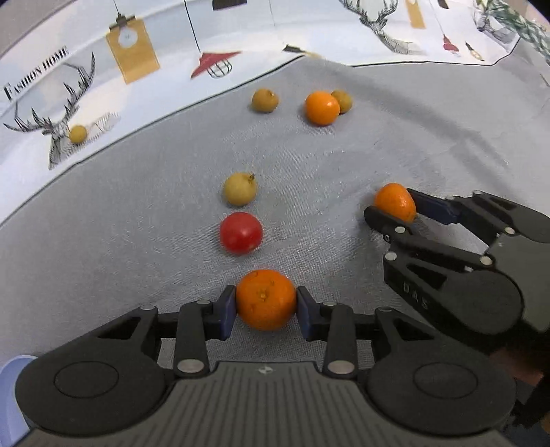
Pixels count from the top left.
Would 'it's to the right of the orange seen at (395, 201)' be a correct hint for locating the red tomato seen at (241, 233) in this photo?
no
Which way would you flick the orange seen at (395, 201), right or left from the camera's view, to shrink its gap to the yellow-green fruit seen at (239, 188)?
left
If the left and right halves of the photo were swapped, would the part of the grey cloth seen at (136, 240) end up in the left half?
no
